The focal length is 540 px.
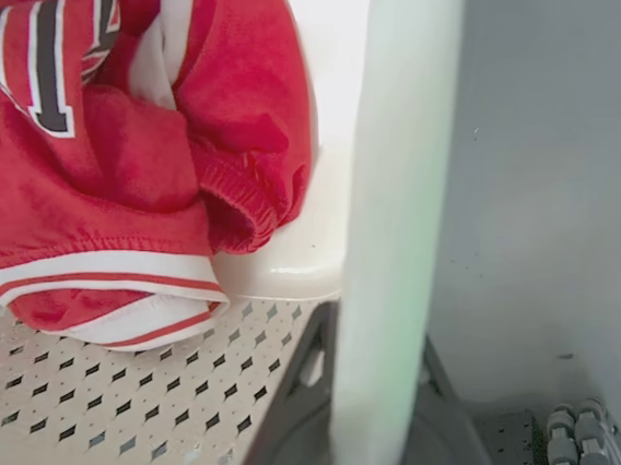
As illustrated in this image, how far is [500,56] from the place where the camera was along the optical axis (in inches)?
15.51

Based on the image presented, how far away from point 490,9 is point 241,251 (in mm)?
262

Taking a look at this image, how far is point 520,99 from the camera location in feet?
1.303

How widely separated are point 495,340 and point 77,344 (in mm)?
342

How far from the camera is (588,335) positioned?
428 millimetres

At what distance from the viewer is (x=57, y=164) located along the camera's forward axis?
0.708ft

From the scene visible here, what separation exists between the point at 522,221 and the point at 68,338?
33.1cm

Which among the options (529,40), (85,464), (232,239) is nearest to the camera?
(85,464)

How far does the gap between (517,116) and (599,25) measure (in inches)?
3.07

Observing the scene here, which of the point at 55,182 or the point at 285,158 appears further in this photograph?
the point at 285,158

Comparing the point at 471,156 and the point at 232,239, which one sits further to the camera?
the point at 471,156

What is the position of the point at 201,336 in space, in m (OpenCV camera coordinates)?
(-0.051, 0.049, 0.253)

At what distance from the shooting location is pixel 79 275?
0.218m

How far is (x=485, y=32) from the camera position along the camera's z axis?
39.3 cm

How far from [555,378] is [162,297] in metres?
0.366

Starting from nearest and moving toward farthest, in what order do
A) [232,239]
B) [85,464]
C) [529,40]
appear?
[85,464] < [232,239] < [529,40]

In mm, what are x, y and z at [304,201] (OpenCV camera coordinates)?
(-3, -15, 271)

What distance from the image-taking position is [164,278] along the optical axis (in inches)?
8.89

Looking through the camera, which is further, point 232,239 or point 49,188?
point 232,239

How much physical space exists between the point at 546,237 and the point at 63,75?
1.156ft

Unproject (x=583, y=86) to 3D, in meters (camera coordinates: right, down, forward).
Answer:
(0.194, -0.104, 0.380)

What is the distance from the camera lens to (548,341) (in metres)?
0.442

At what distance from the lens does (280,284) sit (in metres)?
0.277
